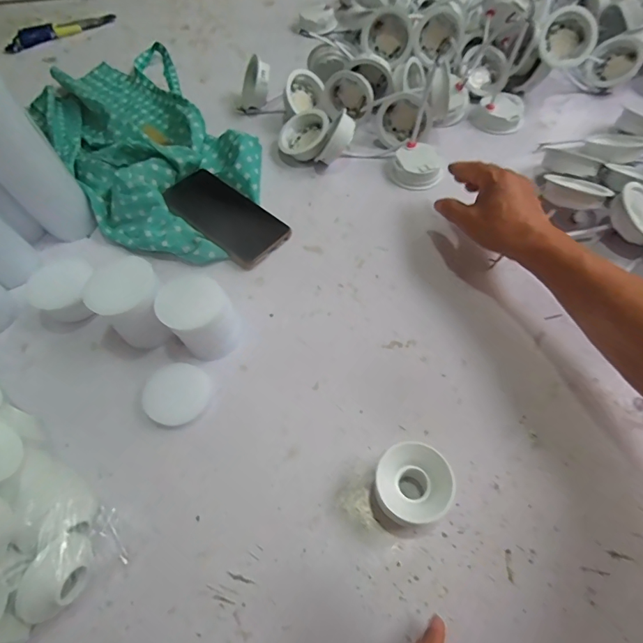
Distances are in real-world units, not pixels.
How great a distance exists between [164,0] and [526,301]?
87.7cm

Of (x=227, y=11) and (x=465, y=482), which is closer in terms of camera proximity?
(x=465, y=482)

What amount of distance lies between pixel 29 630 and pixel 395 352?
1.167 ft

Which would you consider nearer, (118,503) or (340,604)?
(340,604)

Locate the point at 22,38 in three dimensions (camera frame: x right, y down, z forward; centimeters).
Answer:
(-51.1, -48.4, 72.7)

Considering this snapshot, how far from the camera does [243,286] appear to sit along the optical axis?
0.469m

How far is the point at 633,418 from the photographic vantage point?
382 millimetres

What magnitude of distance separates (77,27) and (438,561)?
0.995 m

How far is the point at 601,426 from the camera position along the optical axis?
37.8 cm

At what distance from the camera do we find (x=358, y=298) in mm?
460

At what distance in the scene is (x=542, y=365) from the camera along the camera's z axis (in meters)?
0.411

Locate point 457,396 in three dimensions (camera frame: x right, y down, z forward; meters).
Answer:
(0.128, 0.071, 0.400)

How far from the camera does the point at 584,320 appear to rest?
36.1 centimetres

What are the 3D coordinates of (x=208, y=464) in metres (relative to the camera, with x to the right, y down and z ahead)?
(-0.100, 0.126, 0.375)

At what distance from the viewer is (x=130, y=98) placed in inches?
25.94

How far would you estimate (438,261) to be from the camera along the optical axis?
0.484 meters

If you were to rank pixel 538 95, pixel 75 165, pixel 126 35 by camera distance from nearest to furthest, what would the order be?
pixel 75 165
pixel 538 95
pixel 126 35

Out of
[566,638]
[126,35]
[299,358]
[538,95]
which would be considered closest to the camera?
[566,638]

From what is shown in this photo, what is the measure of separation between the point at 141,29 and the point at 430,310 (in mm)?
748

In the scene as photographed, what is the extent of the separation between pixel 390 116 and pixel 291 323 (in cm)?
33.1

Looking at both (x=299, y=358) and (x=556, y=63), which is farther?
(x=556, y=63)

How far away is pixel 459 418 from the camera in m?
0.390

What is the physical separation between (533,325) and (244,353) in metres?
0.297
